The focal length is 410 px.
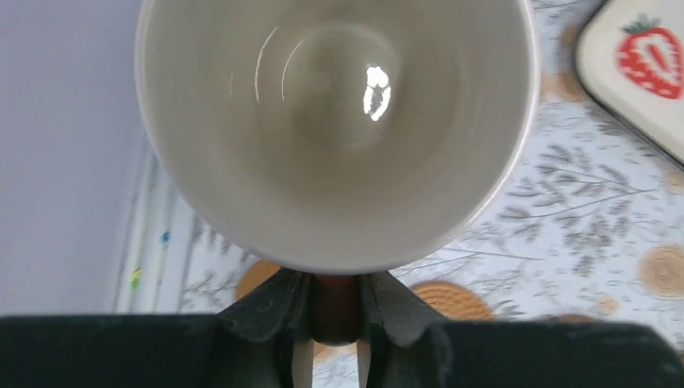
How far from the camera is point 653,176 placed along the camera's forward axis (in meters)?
0.313

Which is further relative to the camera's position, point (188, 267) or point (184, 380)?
point (188, 267)

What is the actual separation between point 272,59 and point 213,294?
27.7 centimetres

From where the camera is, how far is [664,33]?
313 millimetres

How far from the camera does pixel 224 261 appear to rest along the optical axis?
348 mm

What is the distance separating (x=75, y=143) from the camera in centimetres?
31.4

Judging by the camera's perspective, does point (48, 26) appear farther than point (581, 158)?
No

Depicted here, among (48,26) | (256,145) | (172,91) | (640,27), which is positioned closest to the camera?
(172,91)

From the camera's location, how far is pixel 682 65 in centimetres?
31.1

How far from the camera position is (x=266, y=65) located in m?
0.117

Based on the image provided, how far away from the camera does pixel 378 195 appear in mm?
98

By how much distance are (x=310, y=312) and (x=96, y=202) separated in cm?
32.4

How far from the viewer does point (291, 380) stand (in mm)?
67

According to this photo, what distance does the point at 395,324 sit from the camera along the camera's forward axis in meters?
0.073

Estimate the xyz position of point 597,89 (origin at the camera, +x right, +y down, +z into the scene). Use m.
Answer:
(0.199, -0.081, 0.313)

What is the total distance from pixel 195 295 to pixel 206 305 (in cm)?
1.3

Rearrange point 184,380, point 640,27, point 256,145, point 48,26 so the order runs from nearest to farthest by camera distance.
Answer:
point 184,380
point 256,145
point 48,26
point 640,27

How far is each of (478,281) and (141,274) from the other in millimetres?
305

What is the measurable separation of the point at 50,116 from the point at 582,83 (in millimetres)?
395

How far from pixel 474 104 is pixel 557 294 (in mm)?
285

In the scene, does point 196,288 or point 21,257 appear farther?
point 196,288

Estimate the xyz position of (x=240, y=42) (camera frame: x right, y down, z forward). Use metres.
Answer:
(-0.026, -0.039, 0.104)

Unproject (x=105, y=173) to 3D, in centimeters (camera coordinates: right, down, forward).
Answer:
(-20.9, -1.8, 35.5)
